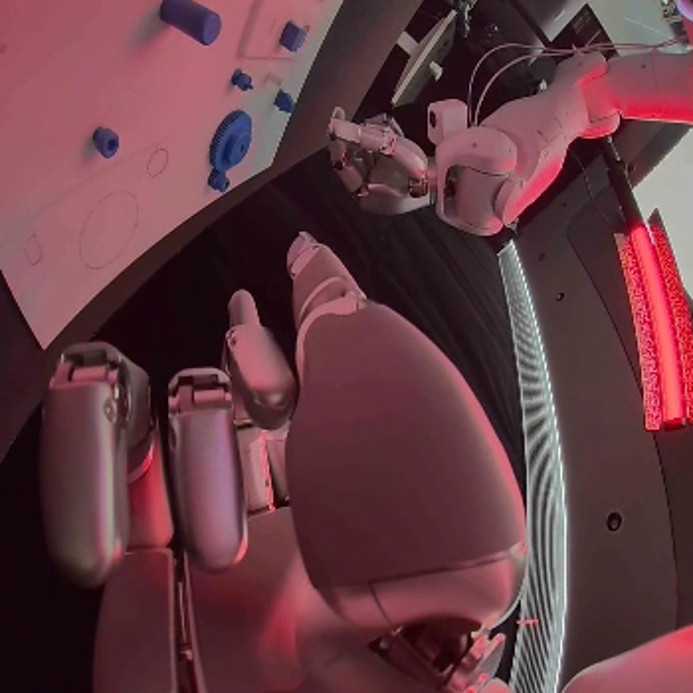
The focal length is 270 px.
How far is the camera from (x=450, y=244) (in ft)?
5.950

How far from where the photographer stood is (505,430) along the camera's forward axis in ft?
4.307

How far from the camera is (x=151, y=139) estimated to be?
0.486ft

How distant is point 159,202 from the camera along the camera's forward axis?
20.6cm

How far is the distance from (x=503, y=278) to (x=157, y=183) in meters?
2.739

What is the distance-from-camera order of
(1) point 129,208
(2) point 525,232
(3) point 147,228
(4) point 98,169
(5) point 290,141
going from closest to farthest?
(4) point 98,169, (1) point 129,208, (3) point 147,228, (5) point 290,141, (2) point 525,232

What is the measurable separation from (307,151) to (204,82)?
42.7 centimetres

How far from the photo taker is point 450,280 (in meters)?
1.573

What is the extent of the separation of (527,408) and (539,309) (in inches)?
27.59

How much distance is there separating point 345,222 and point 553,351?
4.748ft

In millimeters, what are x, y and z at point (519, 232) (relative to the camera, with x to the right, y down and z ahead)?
(1884, -969, 2463)

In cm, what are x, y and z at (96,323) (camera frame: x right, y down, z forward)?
(-26.3, -2.0, 20.2)

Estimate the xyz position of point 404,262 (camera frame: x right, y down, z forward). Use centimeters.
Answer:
(30.2, -34.4, 133.1)

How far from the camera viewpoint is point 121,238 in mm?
179

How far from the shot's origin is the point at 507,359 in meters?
1.653

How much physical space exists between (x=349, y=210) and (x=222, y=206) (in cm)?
96.4

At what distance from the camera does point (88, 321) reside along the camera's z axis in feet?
0.612

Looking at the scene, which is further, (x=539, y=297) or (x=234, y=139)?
(x=539, y=297)

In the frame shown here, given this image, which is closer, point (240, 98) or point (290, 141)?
point (240, 98)

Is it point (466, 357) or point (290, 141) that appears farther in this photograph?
point (466, 357)

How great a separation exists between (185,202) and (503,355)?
1.863m

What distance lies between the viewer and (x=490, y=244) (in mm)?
2524

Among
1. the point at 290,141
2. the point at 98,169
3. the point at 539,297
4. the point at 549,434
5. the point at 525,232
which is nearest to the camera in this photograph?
the point at 98,169
